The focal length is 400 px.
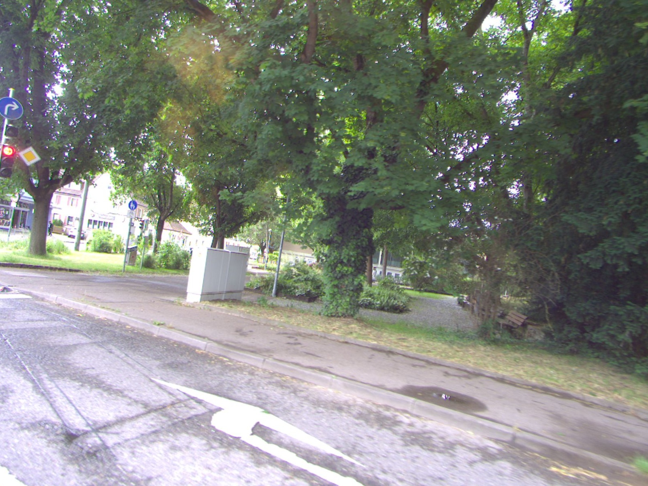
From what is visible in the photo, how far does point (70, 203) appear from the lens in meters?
58.8

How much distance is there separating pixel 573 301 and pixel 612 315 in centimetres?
74

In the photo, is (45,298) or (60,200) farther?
(60,200)

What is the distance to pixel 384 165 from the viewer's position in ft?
22.2

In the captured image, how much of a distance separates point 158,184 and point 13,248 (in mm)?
13225

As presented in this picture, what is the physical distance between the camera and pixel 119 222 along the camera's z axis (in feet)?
179

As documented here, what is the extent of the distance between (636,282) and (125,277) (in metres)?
15.8

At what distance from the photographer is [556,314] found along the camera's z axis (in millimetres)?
10919

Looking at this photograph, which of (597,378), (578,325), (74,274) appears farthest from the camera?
(74,274)

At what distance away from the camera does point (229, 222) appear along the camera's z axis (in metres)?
28.6

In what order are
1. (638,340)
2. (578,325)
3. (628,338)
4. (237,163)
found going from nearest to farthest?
1. (628,338)
2. (638,340)
3. (578,325)
4. (237,163)

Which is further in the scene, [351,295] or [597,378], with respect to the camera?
[351,295]

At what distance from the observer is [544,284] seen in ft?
30.1

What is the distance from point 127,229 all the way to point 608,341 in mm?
61413

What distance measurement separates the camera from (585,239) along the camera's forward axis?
8930 millimetres

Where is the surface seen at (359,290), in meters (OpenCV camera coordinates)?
(0.90, 1.14, 10.01)

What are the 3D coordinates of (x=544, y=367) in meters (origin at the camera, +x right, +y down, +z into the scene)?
(3.98, 2.16, 7.24)

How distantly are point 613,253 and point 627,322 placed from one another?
1.84 m

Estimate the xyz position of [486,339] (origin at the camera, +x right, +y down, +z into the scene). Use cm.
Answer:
(371, 212, 917)

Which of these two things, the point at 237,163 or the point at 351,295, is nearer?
the point at 351,295

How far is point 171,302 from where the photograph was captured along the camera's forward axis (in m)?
9.69

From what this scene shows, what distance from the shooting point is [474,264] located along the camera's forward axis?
889 cm

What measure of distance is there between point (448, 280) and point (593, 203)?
2.95 metres
